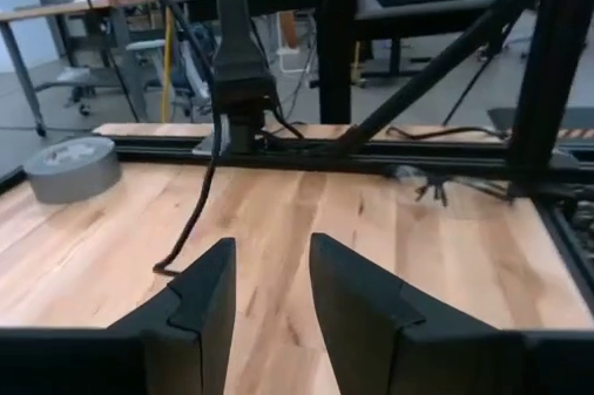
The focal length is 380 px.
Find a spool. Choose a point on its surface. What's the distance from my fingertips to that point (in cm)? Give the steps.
Where the fingertips would meet: pixel (277, 253), depth ~ 11.0 cm
Spool: pixel (73, 170), depth ~ 53.3 cm
Forward = object depth - fingertip depth = 53.3 - 11.0 = 42.3 cm
Right of the fingertips ~ -24.7 cm
Down from the fingertips ~ -4.3 cm
Straight-line distance = sqrt(forward**2 + right**2 + down**2) = sqrt(42.3**2 + (-24.7)**2 + (-4.3)**2) = 49.2 cm
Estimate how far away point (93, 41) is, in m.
3.25
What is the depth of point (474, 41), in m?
0.41
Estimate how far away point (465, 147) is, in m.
0.51
